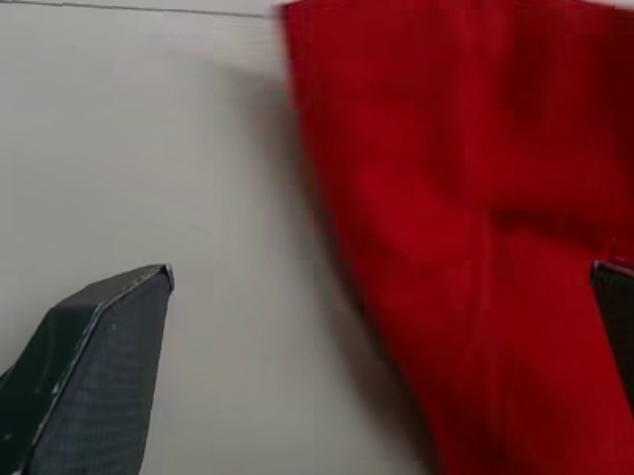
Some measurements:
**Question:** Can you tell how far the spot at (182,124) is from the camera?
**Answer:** Its depth is about 12.3 cm.

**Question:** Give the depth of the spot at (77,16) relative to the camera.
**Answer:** 12.7 cm or so.

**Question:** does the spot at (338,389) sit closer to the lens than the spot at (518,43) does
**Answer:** yes

